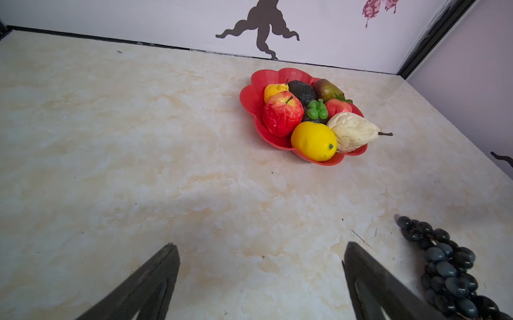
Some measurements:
- To pick up the yellow lemon located at (314, 139), how wide is it across, in millimetres? Leave out the unit.
= 71
- Which is nearest the camera out of the yellow lemon located at (314, 139) and the brown-green fig?
= yellow lemon
- I want to know how far the brown-green fig located at (326, 90) is from the red scalloped fruit bowl located at (264, 77). Answer in millimetres. Leave out the unit.
= 134
